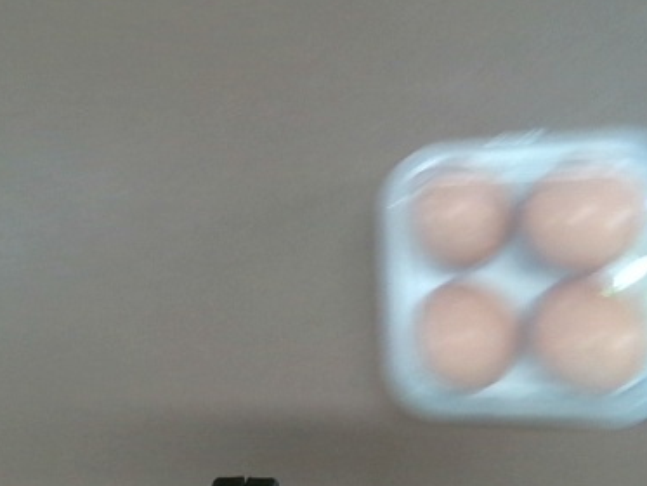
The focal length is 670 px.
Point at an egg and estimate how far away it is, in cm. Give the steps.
Position in the image: (465, 325)
Endpoints: (466, 283), (466, 387)
Apparent size = 387 - 283 = 104 px
Actual size ≈ 3.8 cm
Depth = focal length × actual size / apparent size = 670 × 3.8 / 104 = 24.5 cm
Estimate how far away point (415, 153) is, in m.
0.30
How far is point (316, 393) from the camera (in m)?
0.31
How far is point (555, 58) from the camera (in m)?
0.28
